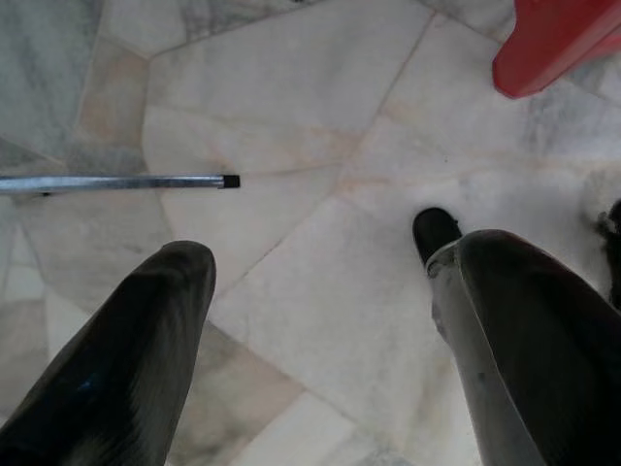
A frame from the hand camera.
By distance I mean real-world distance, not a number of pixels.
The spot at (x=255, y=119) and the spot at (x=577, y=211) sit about 515 mm from each other.
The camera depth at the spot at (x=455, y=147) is 603 mm.
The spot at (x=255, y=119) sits 651 mm from the camera.
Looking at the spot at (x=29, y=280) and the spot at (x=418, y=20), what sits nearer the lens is the spot at (x=418, y=20).
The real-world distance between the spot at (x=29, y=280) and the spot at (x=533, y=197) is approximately 931 mm.
